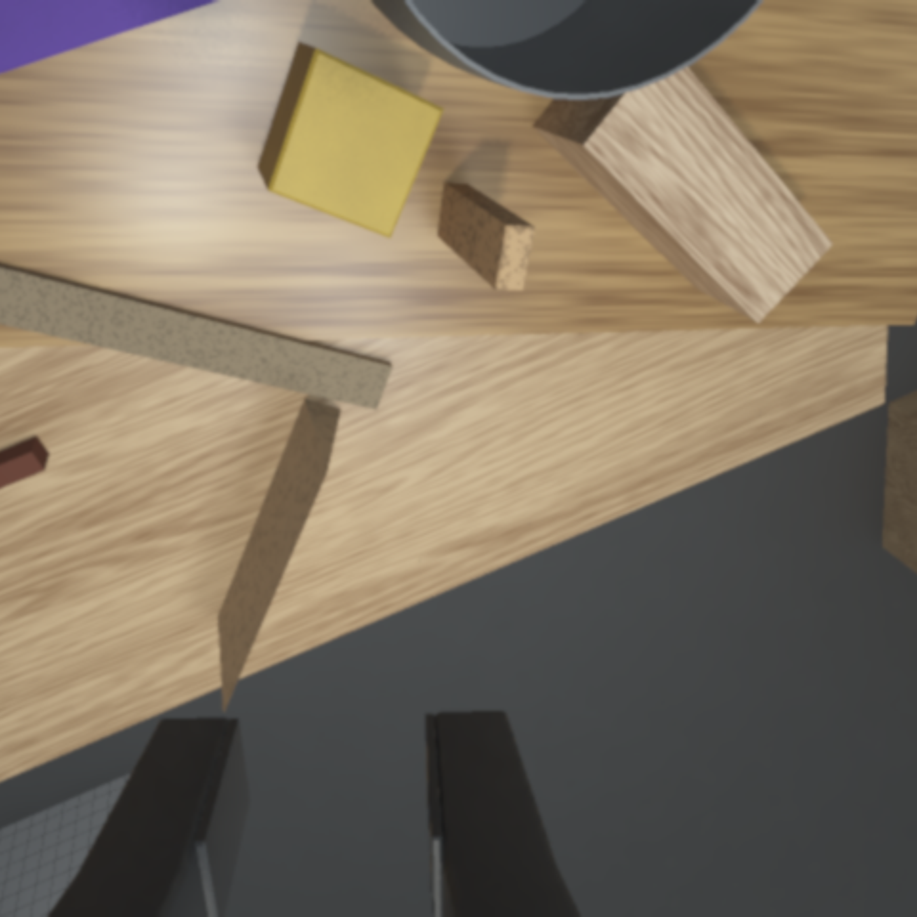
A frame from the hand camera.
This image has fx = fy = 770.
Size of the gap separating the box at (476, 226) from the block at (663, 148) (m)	0.036 m
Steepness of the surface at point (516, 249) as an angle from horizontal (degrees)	0°
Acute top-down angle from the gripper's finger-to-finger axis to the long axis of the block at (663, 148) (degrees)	41°
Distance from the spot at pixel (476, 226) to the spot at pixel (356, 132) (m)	0.058 m
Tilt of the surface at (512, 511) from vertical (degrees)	90°
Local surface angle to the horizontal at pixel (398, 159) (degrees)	0°
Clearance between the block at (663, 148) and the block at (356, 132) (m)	0.056 m
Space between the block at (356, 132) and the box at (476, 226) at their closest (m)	0.028 m
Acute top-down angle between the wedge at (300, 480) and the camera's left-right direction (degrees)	64°
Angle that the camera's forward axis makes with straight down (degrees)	36°
